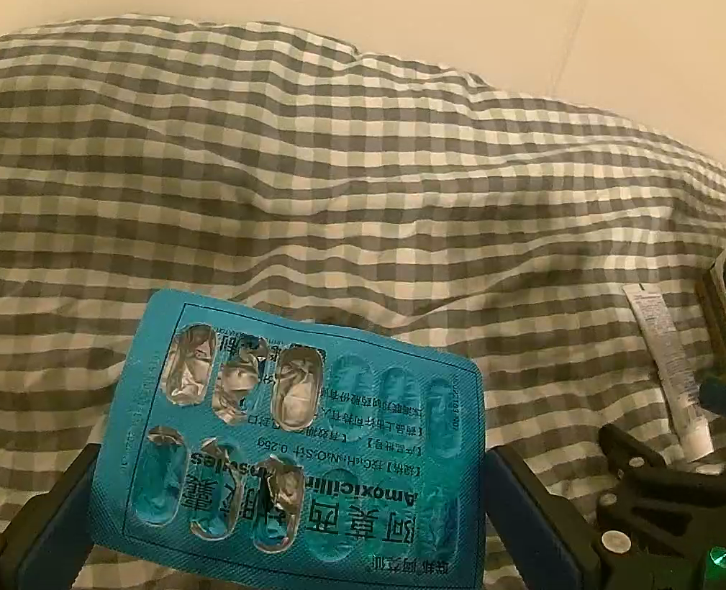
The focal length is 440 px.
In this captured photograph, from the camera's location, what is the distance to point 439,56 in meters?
0.28

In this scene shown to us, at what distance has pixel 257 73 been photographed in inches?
8.41

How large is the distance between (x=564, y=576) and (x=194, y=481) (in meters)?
0.08

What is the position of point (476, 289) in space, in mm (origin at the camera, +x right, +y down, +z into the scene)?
(57, -3, 216)

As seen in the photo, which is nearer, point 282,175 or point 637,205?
point 282,175

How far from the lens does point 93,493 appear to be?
7.6cm

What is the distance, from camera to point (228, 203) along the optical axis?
196 millimetres

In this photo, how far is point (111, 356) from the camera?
0.15 metres

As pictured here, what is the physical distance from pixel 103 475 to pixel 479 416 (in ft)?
0.30

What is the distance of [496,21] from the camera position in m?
0.26

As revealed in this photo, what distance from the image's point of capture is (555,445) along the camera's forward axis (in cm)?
17.2

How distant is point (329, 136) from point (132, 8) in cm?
16.3

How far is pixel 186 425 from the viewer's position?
3.46 inches

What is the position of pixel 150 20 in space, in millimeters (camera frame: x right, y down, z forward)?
(-116, -164, 200)

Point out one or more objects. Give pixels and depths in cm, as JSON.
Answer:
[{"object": "blue blister pack", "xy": [295, 458], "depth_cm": 9.1}, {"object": "checked bedcover", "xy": [244, 178], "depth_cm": 20.1}]

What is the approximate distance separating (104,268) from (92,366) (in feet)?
0.16

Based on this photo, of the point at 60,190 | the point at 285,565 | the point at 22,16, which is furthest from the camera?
the point at 22,16

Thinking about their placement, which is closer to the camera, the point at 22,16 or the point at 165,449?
the point at 165,449
